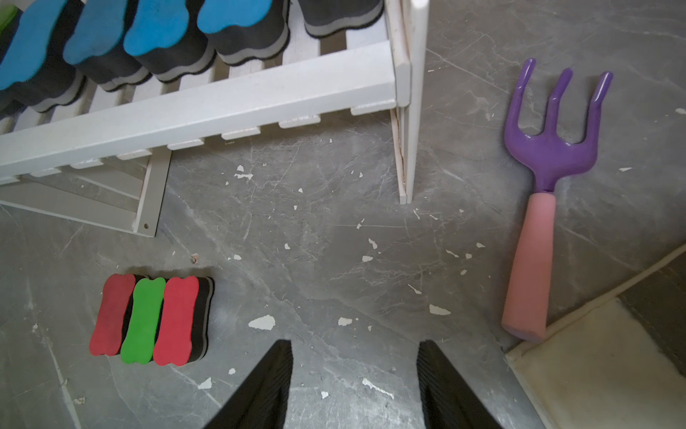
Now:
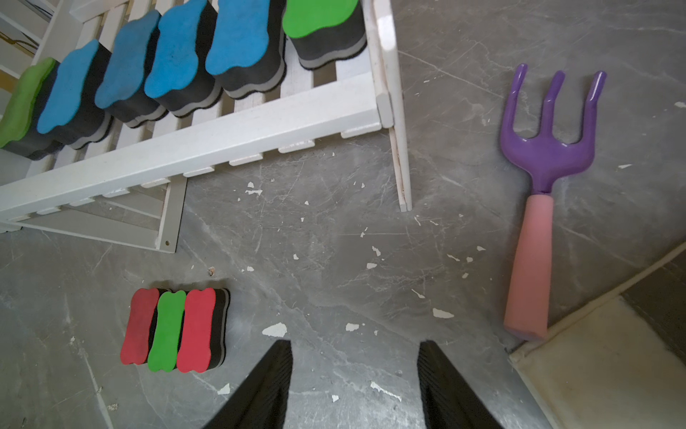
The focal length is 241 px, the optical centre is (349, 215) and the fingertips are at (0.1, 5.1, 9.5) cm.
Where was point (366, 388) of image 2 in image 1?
[357, 384]
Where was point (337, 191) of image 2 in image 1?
[333, 179]
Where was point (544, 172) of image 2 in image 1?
[547, 170]
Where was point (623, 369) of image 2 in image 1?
[617, 370]
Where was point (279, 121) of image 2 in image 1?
[282, 89]
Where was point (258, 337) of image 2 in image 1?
[244, 330]
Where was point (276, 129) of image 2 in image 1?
[278, 99]
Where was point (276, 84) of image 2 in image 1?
[277, 51]
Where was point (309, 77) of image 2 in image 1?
[316, 46]
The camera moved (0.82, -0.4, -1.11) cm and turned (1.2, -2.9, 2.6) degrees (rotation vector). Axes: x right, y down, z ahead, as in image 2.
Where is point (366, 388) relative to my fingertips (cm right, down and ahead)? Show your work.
Match in image 1: (357, 384)
Lens distortion: small
Without the rotation = (357, 384) rotated by (-1.2, 2.9, -2.6) degrees = (377, 391)
Disparity in x = 377 - 366 = 11 px
Pixels from centre = 377 - 349 = 28 px
Depth = (focal length * move right - pixels from centre * move ahead) / disparity = (241 * 0.82 - 28 * (-1.11)) / 11 = (197.62 - (-31.08)) / 11 = 228.7 / 11 = 20.8 cm
Right of the camera ~ 1.4 cm
Down from the camera ~ 13.8 cm
Offset = (right, down, depth) - fingertips = (1.4, 13.8, 20.8) - (0.1, 5.1, 9.5) = (1.3, 8.7, 11.3) cm
Between the fingers? no
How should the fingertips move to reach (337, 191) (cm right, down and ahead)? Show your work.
Match in image 1: (333, 179)
Lens distortion: small
Without the rotation = (333, 179) rotated by (-1.2, 2.9, -2.6) degrees = (344, 185)
Disparity in x = 344 - 337 = 7 px, too small to triangulate
Depth ~ 26.0 cm
Right of the camera = (x - centre x) * depth / focal length = (337 - 349) * 26.0 / 241 = -1.3 cm
Down from the camera = (y - centre y) * depth / focal length = (191 - 215) * 26.0 / 241 = -2.6 cm
Offset = (right, down, depth) - fingertips = (-1.3, -2.6, 26.0) - (0.1, 5.1, 9.5) = (-1.4, -7.7, 16.5) cm
Between the fingers? no
